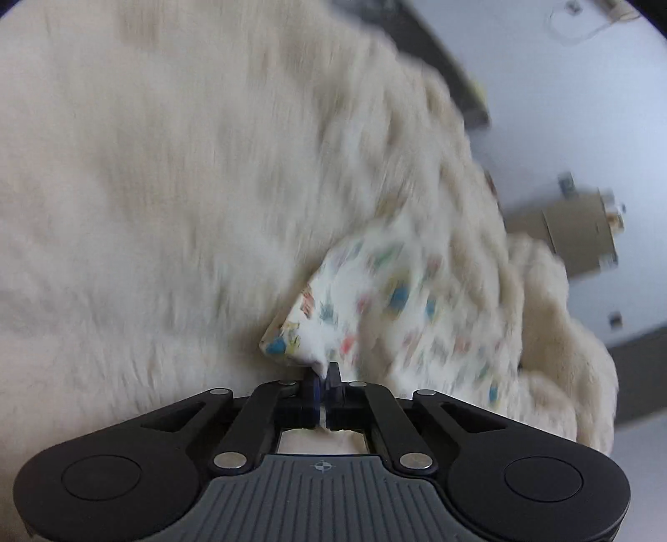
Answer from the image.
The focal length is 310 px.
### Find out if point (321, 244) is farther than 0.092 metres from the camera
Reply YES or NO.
YES

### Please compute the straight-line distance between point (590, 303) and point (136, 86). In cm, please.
about 209.6 centimetres

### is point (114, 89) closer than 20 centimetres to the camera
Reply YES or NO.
YES

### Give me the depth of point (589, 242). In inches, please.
about 40.5 inches

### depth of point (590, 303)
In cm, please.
about 135.7 centimetres

